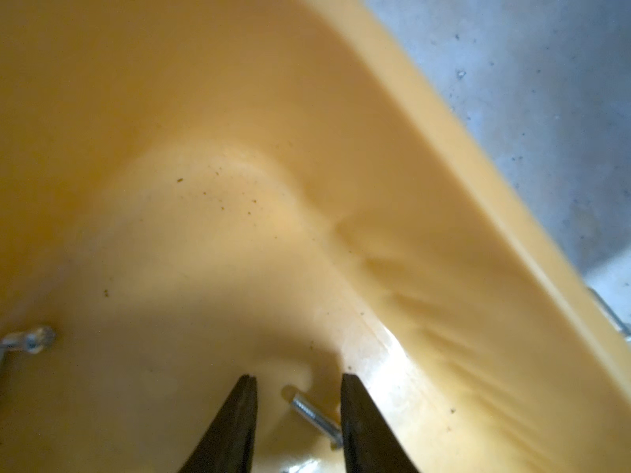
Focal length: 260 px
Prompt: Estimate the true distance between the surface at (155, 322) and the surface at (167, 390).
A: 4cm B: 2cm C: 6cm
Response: B

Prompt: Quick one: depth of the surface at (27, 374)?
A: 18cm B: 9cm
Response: B

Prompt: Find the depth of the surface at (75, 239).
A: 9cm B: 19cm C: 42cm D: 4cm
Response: A

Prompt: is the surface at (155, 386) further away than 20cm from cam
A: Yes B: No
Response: B

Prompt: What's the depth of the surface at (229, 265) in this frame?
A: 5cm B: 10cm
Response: B

